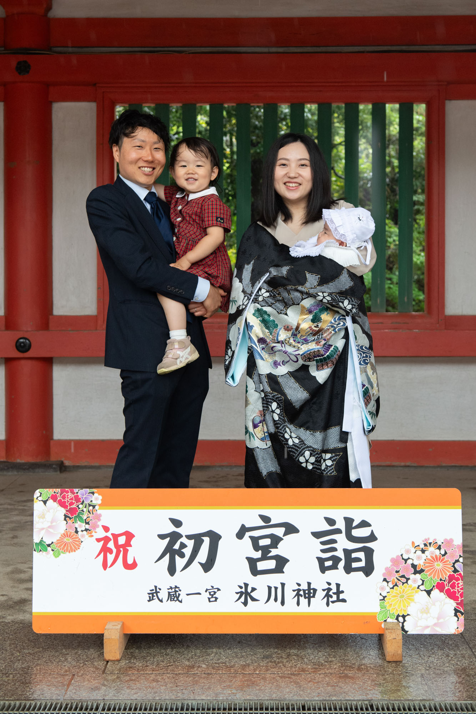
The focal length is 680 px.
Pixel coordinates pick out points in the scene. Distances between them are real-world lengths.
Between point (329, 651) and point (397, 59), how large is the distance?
11.8 feet

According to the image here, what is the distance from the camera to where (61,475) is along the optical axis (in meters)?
4.31

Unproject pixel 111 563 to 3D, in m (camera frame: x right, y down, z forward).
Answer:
(-0.36, 0.59, 1.96)

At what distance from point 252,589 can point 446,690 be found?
574 millimetres

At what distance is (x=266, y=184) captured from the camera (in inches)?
94.9

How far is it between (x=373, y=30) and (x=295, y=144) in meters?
2.41

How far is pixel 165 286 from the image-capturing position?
2.31 metres

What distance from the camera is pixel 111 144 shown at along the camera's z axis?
2459 mm

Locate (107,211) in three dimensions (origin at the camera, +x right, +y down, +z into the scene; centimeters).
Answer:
(-44, -50, 233)

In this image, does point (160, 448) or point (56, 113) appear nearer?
point (160, 448)

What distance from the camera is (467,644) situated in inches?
82.1

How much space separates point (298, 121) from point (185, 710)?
3624 mm

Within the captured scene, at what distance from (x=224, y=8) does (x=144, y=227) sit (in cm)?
263

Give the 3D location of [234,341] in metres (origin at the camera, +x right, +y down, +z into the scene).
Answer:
(-0.01, -0.06, 2.40)

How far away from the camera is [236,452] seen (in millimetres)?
4457

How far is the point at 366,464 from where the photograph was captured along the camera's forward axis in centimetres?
234

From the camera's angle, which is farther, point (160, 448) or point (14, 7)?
point (14, 7)

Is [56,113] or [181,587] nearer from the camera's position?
[181,587]

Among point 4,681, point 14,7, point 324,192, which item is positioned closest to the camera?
point 4,681

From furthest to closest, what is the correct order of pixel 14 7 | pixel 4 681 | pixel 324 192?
pixel 14 7 → pixel 324 192 → pixel 4 681

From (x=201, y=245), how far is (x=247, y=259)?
0.57 ft

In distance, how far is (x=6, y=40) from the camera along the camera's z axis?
169 inches

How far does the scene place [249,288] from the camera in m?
2.35
